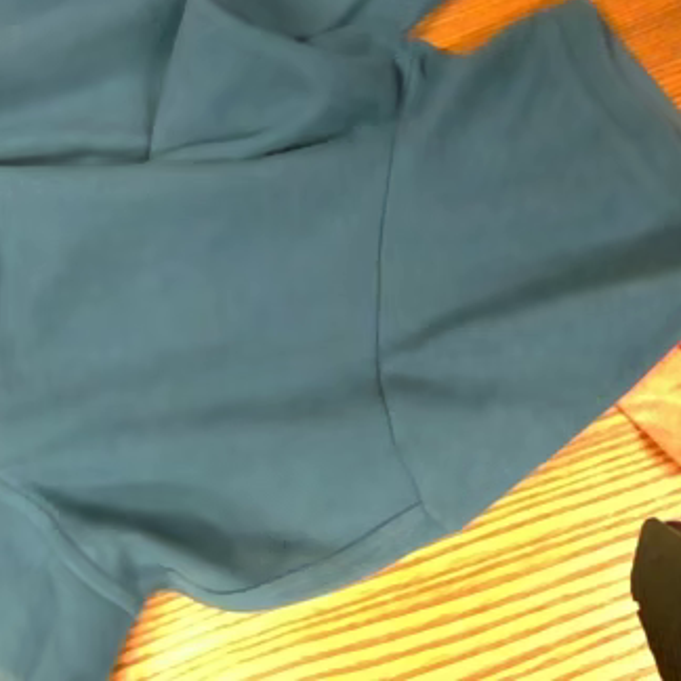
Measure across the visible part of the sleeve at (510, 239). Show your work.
Actual size ≈ 15.9 cm
Edges: (403, 115), (632, 381)
Apparent size = √((632 − 403)² + (381 − 115)²) = 351 px
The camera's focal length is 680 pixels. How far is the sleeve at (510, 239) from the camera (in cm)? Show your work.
Distance from the camera = focal length × actual size / apparent size = 680 × 15.9 / 351 = 30.8 cm
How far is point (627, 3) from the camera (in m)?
0.339
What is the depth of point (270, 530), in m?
0.301
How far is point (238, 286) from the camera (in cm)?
32.0
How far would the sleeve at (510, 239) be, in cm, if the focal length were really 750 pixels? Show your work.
Distance from the camera = focal length × actual size / apparent size = 750 × 15.9 / 351 = 34.0 cm
